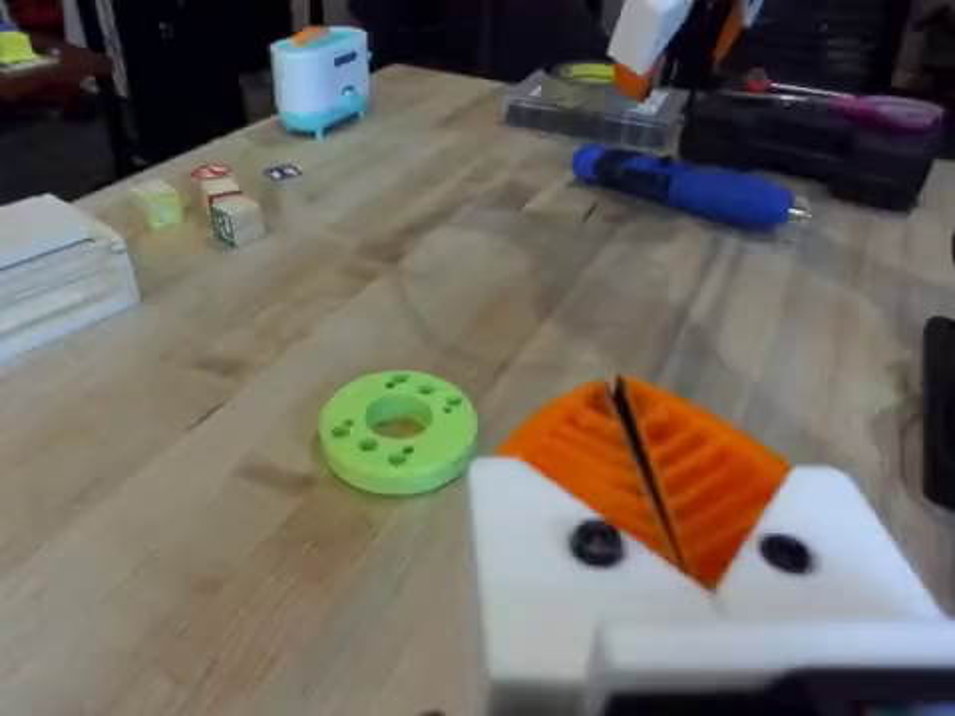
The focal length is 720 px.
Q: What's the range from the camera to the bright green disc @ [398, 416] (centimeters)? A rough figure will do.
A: That's 43 centimeters.
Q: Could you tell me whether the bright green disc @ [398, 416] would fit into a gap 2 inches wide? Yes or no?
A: no
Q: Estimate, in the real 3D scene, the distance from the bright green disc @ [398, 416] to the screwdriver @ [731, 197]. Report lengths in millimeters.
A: About 389 millimeters.
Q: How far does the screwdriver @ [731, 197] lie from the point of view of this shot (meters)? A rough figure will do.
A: Its depth is about 0.63 meters.
